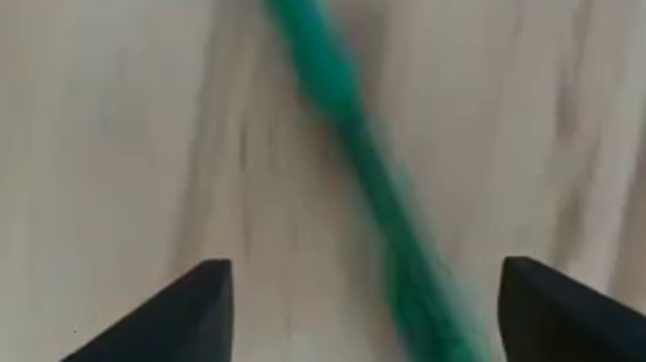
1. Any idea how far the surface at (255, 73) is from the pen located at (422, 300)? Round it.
approximately 6 centimetres
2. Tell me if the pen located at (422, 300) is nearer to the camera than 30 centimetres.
yes
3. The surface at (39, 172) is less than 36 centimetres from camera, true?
yes
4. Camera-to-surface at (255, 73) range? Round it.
approximately 16 centimetres
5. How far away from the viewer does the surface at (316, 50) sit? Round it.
approximately 16 centimetres
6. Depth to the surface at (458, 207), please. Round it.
approximately 16 centimetres
